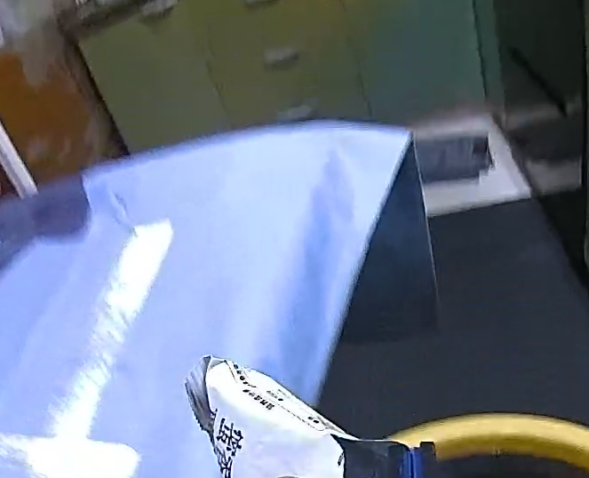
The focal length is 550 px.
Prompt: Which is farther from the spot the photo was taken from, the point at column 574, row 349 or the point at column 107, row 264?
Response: the point at column 574, row 349

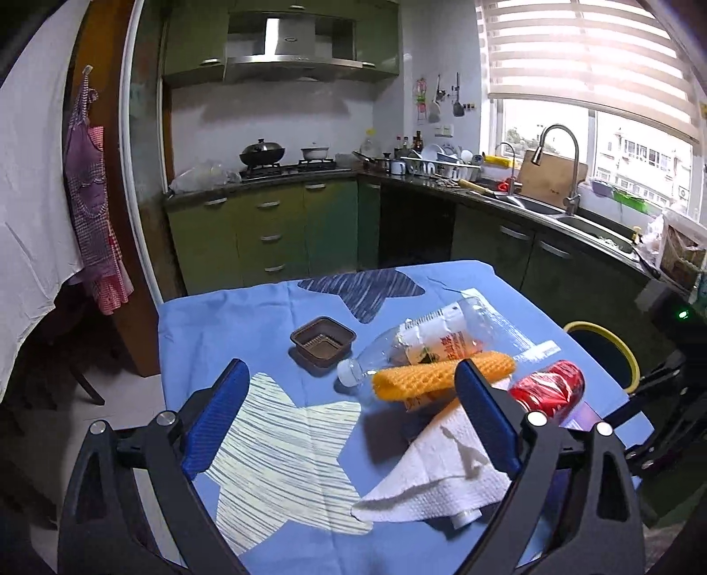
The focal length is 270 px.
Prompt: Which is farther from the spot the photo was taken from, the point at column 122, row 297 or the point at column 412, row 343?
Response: the point at column 122, row 297

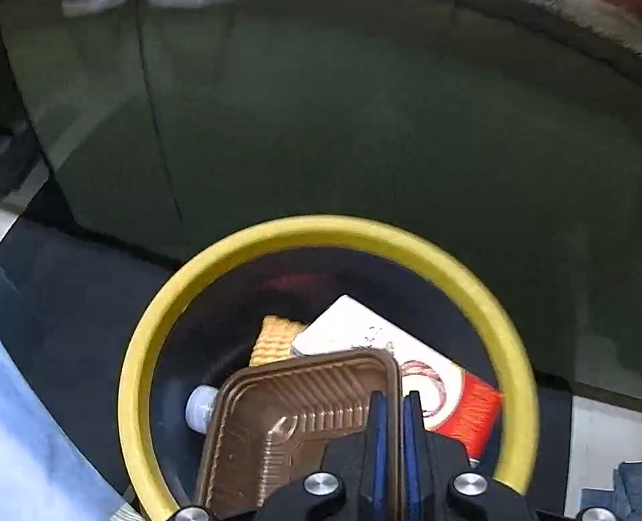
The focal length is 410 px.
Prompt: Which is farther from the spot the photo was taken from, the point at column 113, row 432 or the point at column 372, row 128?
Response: the point at column 113, row 432

